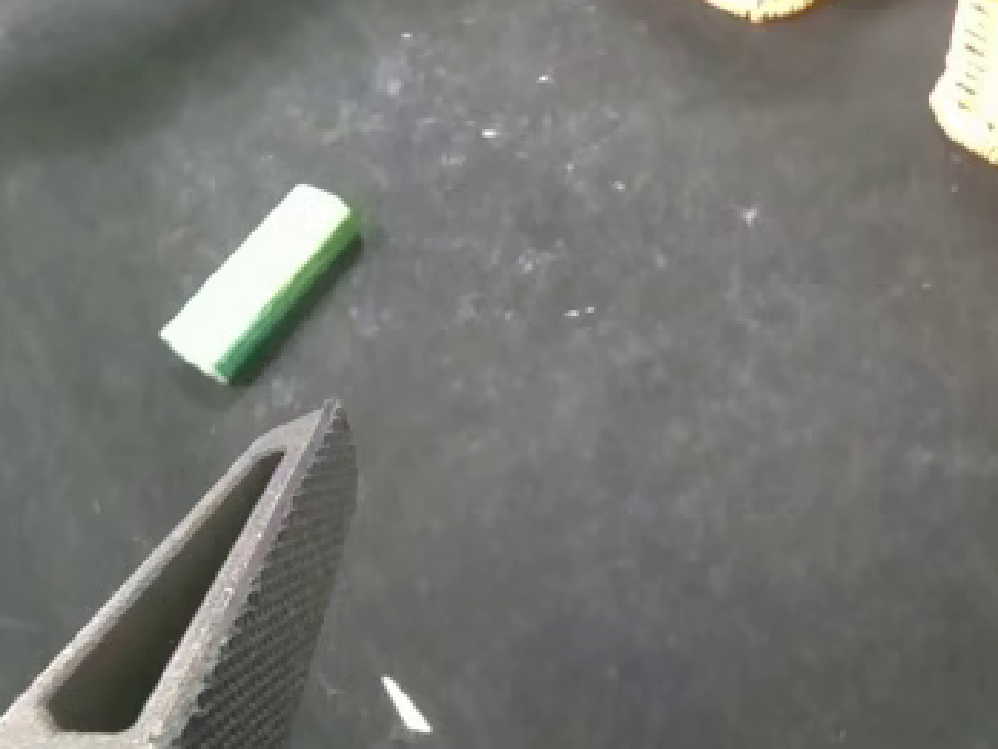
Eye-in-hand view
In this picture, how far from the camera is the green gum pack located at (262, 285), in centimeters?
Approximately 34.4 centimeters
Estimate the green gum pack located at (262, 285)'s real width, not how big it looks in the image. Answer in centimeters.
Approximately 3.3 centimeters
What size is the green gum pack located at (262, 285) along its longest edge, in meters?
Approximately 0.084 meters
